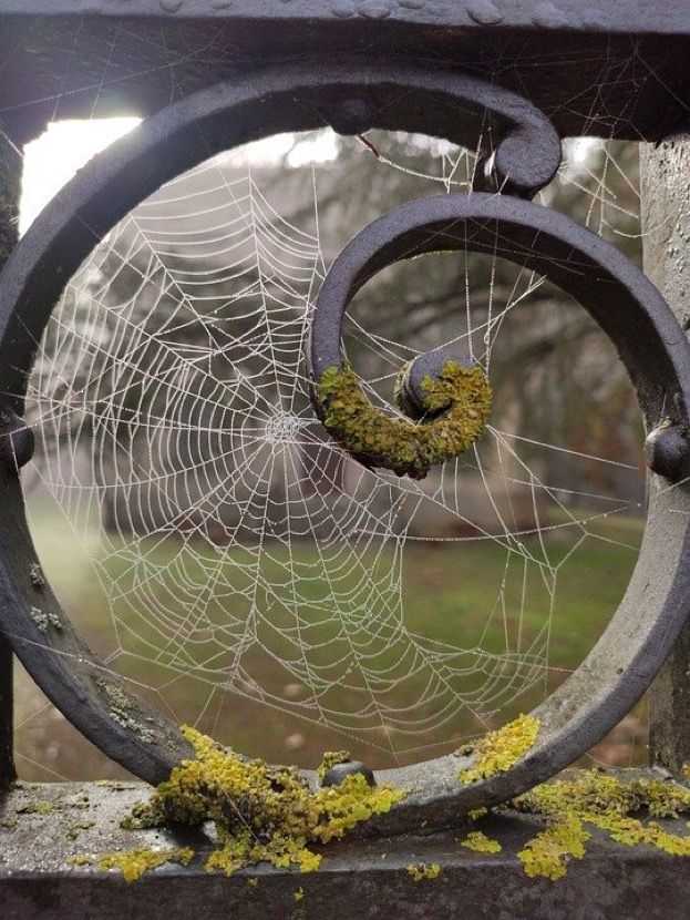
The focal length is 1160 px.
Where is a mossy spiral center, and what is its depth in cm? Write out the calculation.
Pixel: (408, 436)
Opposite edges: (323, 422), (490, 414)
Apparent size = √((490 − 323)² + (422 − 414)²) = 167 px
Physical size ≈ 4.2 cm
Depth = focal length × physical size / apparent size = 1160 × 4.2 / 167 = 29.2 cm
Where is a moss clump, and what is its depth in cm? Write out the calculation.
Pixel: (258, 807)
Opposite edges: (138, 805), (389, 809)
Apparent size = √((389 − 138)² + (809 − 805)²) = 251 px
Physical size ≈ 6.4 cm
Depth = focal length × physical size / apparent size = 1160 × 6.4 / 251 = 29.6 cm
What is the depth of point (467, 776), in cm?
30.2
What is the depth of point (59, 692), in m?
0.294
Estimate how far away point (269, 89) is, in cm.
30.5
